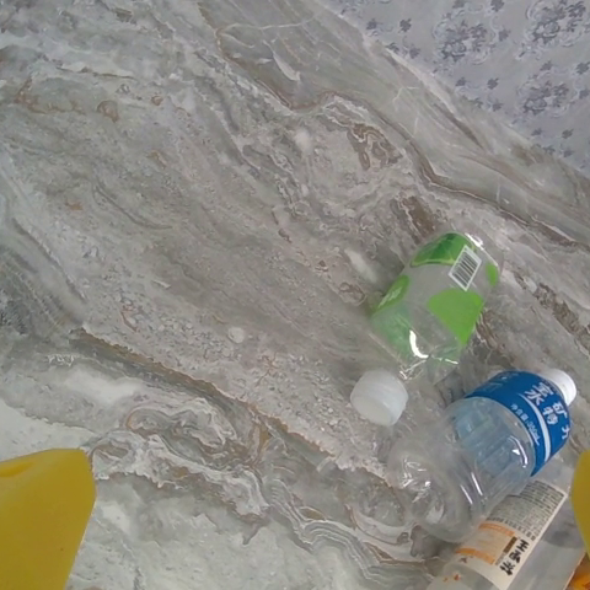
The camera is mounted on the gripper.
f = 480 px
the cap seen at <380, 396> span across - 3.1 centimetres.
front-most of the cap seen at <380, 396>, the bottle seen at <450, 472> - The cap.
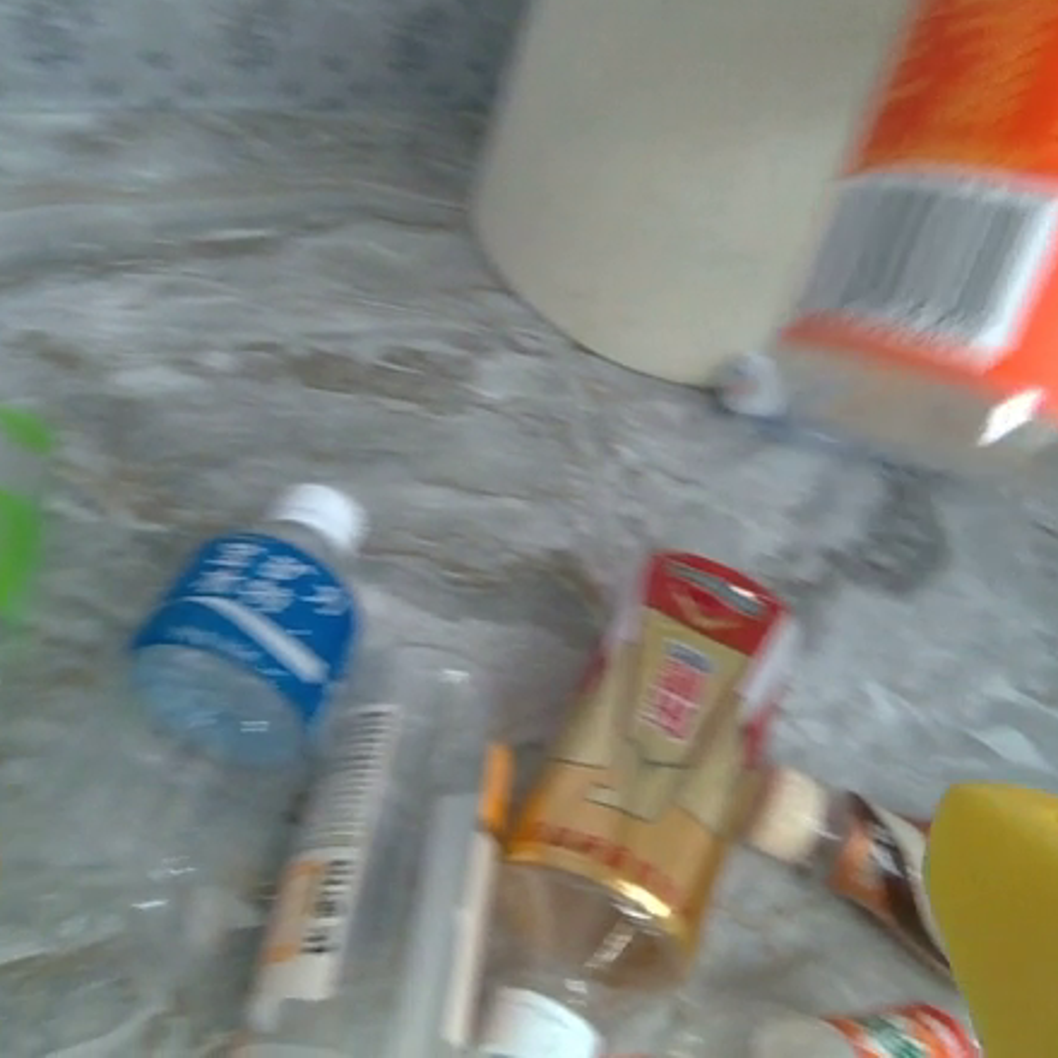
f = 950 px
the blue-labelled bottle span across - 5.7 centimetres.
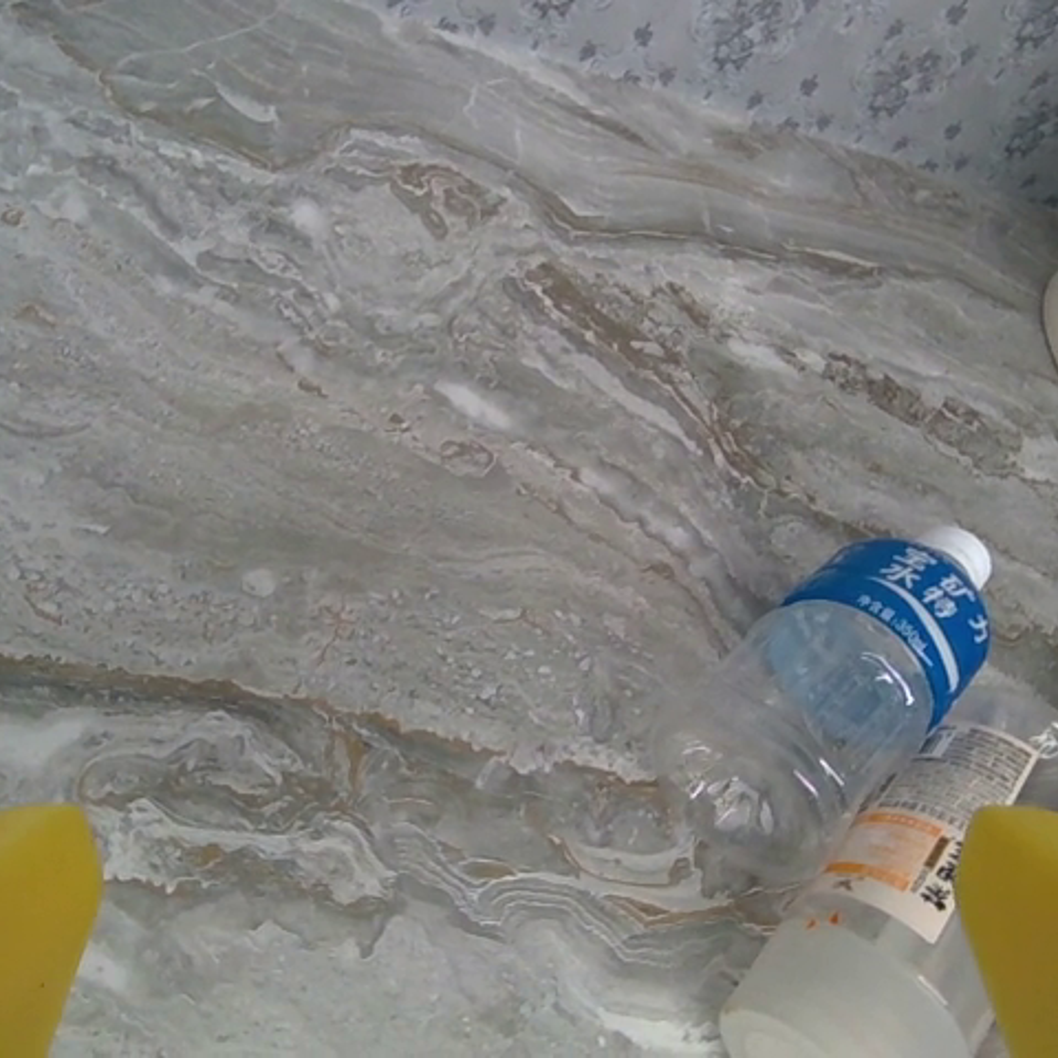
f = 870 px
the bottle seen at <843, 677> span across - 6.4 centimetres.
